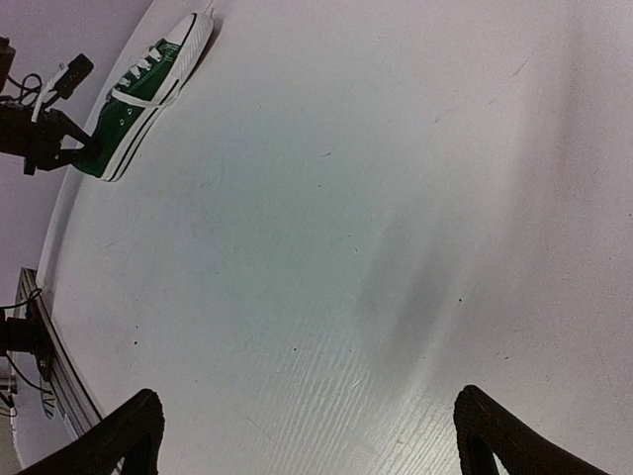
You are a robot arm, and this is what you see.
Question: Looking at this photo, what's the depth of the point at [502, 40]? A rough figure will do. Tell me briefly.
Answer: I'd estimate 183 millimeters.

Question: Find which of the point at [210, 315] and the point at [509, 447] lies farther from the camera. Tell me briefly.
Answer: The point at [210, 315] is farther.

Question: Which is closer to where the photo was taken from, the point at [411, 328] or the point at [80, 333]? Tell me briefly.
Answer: I'd say the point at [411, 328].

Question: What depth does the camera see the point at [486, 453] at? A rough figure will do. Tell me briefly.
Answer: 77 millimeters.

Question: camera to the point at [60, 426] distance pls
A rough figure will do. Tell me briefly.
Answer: Somewhere near 389 millimeters.

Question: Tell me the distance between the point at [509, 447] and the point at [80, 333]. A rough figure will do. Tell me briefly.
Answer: Close to 515 millimeters.

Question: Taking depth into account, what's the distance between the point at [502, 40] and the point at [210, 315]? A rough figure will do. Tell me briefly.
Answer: Just about 307 millimeters.

